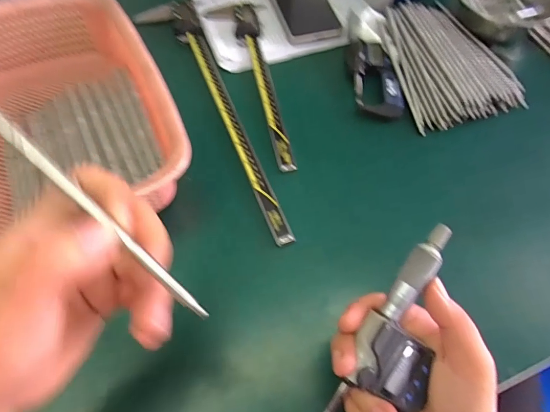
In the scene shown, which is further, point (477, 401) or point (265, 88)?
point (265, 88)

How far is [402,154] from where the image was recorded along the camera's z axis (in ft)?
1.282

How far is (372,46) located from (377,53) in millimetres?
15

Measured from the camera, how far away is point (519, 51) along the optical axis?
18.19 inches

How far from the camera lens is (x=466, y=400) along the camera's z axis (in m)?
0.207

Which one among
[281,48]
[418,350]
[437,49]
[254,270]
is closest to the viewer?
[418,350]

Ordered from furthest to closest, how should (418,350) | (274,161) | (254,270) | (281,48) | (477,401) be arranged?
(281,48) → (274,161) → (254,270) → (418,350) → (477,401)

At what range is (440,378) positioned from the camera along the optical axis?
21.7cm

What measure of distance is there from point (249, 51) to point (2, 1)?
25.9cm

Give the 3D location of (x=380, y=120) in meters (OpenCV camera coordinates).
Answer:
(0.117, -0.096, 0.404)

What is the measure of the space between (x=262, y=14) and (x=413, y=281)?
40.5cm

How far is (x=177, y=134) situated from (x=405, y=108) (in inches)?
9.85

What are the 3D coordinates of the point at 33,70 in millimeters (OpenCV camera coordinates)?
(-282, -159, 424)

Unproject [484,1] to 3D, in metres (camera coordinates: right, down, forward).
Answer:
(0.265, -0.258, 0.455)

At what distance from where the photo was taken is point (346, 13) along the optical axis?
47.3 centimetres

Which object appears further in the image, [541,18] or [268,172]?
[541,18]

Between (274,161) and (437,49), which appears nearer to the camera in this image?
(274,161)

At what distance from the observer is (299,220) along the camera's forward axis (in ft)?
1.131

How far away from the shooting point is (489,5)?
0.452m

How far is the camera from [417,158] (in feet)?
1.277

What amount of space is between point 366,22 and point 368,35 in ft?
0.064

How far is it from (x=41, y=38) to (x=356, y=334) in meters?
0.448

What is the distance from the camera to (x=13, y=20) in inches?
15.09
